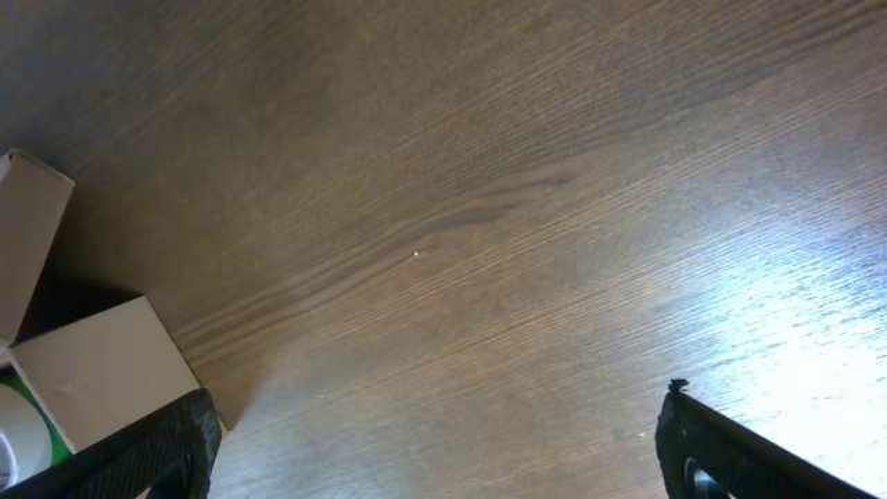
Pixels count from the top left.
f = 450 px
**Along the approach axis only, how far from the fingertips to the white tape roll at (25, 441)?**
Something like 0.166m.

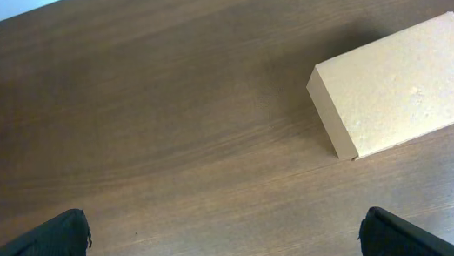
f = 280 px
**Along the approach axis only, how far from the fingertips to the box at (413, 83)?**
Something like 0.279m.

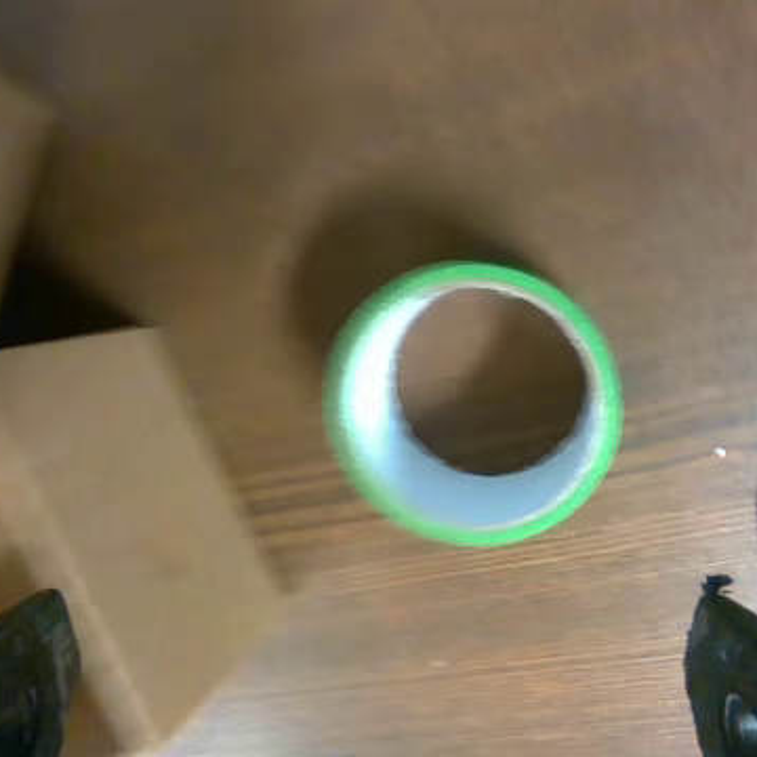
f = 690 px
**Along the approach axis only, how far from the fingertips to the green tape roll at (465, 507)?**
Something like 0.124m.

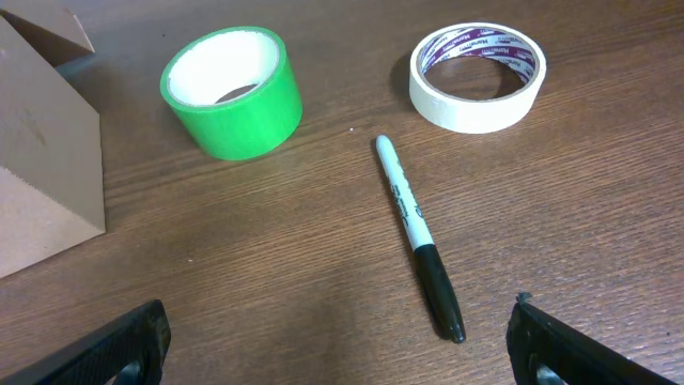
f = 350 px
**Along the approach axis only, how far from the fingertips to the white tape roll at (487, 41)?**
Something like 0.217m.

